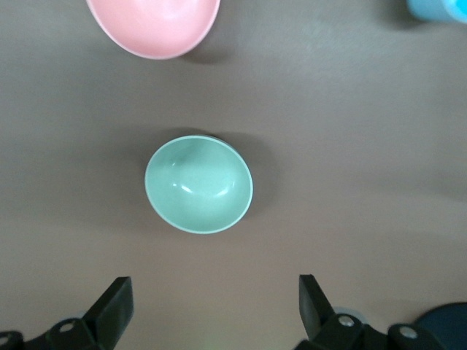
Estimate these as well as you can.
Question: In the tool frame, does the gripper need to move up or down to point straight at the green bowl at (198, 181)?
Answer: up

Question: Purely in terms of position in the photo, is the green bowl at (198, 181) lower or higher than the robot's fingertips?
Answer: higher

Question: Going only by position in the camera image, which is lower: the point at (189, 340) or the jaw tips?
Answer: the point at (189, 340)

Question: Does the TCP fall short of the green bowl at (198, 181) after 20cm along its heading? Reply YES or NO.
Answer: YES

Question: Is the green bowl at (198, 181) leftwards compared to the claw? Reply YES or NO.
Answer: YES

